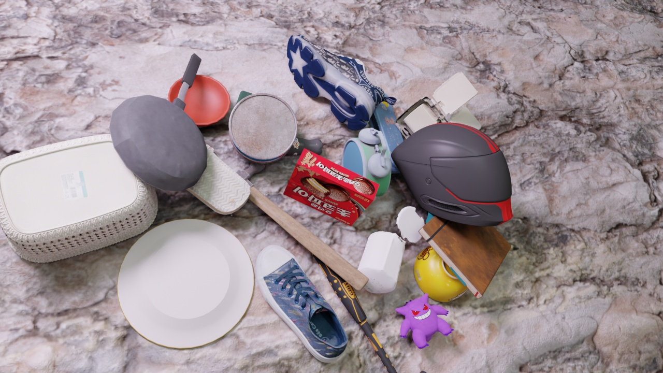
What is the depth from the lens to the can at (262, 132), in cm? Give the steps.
Opposite edges: (262, 93), (262, 163)
Real span across the line of sight ~ 13.6 cm
Span in pixels = 163 - 93 = 70 px
Focal length ~ 480 px
Distance = focal length * real span / span in pixels = 480 * 13.6 / 70 = 93.3 cm
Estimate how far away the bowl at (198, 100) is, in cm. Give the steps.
Opposite edges: (178, 79), (222, 118)
Real span across the line of sight ~ 12.0 cm
Span in pixels = sqrt((222 - 178)**2 + (118 - 79)**2) = 59 px
Distance = focal length * real span / span in pixels = 480 * 12.0 / 59 = 97.6 cm
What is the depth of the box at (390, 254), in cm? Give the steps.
Opposite edges: (412, 206), (367, 291)
Real span across the line of sight ~ 18.3 cm
Span in pixels = sqrt((412 - 367)**2 + (291 - 206)**2) = 96 px
Distance = focal length * real span / span in pixels = 480 * 18.3 / 96 = 91.5 cm
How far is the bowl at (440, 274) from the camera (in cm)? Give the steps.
Opposite edges: (419, 253), (457, 298)
Real span across the line of sight ~ 11.8 cm
Span in pixels = sqrt((457 - 419)**2 + (298 - 253)**2) = 59 px
Distance = focal length * real span / span in pixels = 480 * 11.8 / 59 = 96.0 cm
